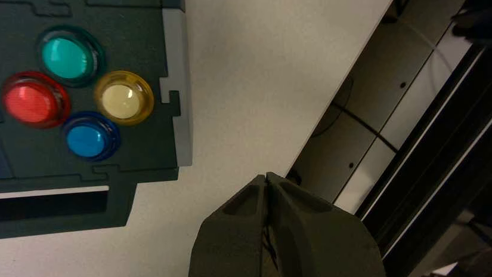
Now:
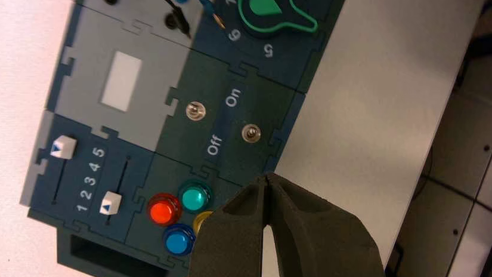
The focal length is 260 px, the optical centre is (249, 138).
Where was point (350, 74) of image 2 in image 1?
out of view
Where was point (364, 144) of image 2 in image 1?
[281, 39]
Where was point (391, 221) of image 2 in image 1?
[293, 142]
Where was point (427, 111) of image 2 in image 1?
[365, 12]
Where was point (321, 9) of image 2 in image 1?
out of view
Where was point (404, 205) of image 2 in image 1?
[311, 125]
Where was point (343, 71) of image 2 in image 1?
out of view
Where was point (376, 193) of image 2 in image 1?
[283, 106]
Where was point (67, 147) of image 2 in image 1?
out of view
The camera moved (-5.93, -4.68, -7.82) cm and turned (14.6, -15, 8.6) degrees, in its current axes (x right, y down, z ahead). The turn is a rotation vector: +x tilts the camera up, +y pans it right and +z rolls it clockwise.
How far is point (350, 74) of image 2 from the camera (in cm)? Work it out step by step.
Match in image 1: out of view, so can't triangulate
Estimated depth: about 31.3 cm
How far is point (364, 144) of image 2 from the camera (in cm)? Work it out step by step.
Match in image 1: (281, 39)
Lens distortion: small
Corrected for the turn = (281, 39) rotated by (-14.6, 15, -8.6) degrees = (339, 97)
Parallax in y = 97 - 144 = -47 px
Pixels from centre = 97 - 138 = -41 px
Depth = (focal length * move down - pixels from centre * move ahead) / parallax = (260 * (-4.68) - (-41) * (-7.82)) / (-47) = (-1216.8 - 320.62) / (-47) = -1537.42 / (-47) = 32.7 cm
